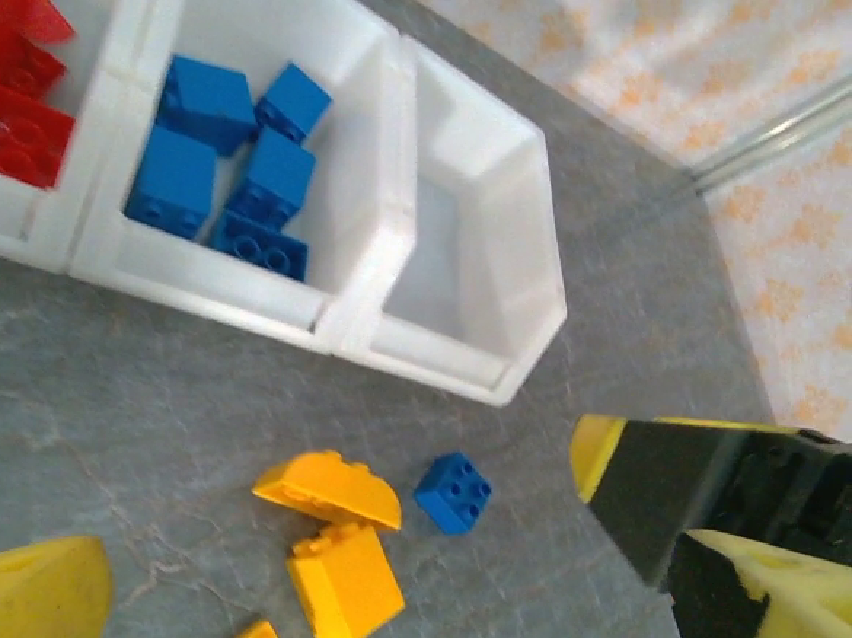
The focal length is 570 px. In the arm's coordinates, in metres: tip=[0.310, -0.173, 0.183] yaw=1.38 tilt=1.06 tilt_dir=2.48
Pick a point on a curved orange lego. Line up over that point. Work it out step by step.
Curved orange lego: at (316, 484)
Spot straight below the gripper: (114, 596)
Offset right in the picture: about 0.068 m
Offset up in the picture: about 0.046 m
Picture right, in the arm's axes = (cos(yaw), sin(yaw)) = (cos(1.38), sin(1.38)) = (0.190, 0.982)
Picture up, in the arm's axes = (-sin(yaw), cos(yaw)) = (-0.982, 0.190)
Move = offset right * picture right + offset up * picture up = 0.068 * (0.190, 0.982) + 0.046 * (-0.982, 0.190) = (-0.032, 0.076) m
Target = tip + move = (0.310, -0.173) + (-0.032, 0.076) = (0.278, -0.097) m
Length of the move = sqrt((-0.032)^2 + 0.076^2) = 0.082 m
Lined up already (within 0.02 m)? 0.082 >= 0.02, so no
